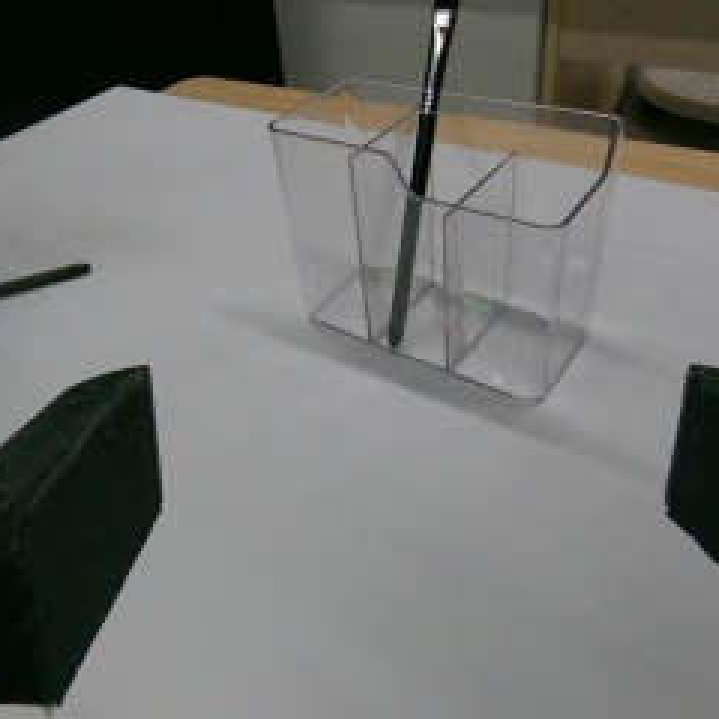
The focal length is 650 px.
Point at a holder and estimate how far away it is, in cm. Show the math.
Location: (516, 199)
Edge pixels: (290, 215), (598, 263)
Size in pixels = √((598 − 290)² + (263 − 215)²) = 312 px
Real size ≈ 13.0 cm
Distance = focal length × real size / size in pixels = 650 × 13.0 / 312 = 27.1 cm
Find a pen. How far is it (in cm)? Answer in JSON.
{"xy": [411, 247], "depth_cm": 25.3}
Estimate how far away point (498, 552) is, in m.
0.222
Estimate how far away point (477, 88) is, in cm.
151.8
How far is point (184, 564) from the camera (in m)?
0.231
